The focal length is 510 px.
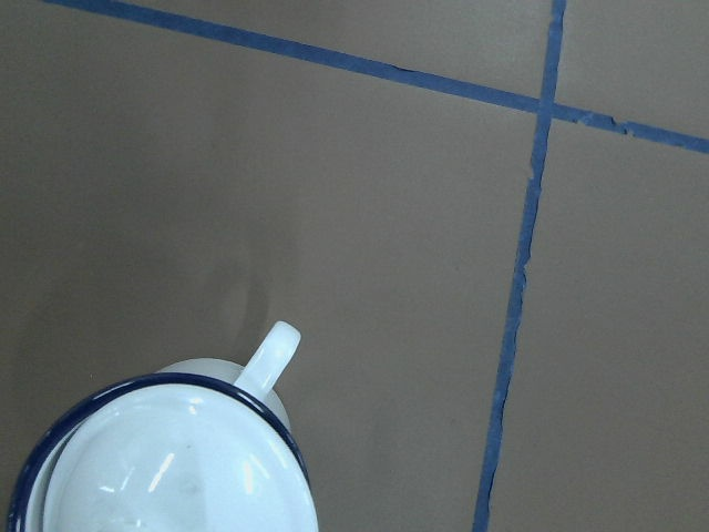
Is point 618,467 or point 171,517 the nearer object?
point 171,517

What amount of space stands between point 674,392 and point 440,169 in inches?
8.22

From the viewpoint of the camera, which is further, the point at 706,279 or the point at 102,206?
the point at 706,279

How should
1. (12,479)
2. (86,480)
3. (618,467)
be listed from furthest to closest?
(618,467)
(12,479)
(86,480)

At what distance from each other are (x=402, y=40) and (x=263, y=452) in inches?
9.93

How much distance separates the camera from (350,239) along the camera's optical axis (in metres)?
0.308

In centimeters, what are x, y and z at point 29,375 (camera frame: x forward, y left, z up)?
(28.4, 18.0, -5.9)

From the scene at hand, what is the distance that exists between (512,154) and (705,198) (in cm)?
13.5

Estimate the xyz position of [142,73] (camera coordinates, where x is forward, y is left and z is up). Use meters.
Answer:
(0.298, 0.123, 0.113)

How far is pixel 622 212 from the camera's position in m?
0.329

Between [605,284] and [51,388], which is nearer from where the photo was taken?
[51,388]

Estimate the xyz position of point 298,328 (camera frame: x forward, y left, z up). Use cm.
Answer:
(30.2, 3.3, -3.5)

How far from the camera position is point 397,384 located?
30.9cm

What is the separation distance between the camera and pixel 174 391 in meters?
0.187

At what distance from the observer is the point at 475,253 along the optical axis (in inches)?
12.50

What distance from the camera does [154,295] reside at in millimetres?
293

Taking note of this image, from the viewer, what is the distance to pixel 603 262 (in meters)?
0.327

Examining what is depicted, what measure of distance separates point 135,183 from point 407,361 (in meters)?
0.190

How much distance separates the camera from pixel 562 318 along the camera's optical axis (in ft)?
1.058

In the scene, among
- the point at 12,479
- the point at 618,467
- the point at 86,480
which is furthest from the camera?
the point at 618,467

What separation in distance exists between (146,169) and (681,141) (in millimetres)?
338

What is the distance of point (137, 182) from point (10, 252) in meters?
0.079

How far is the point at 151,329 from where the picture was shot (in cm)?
29.2
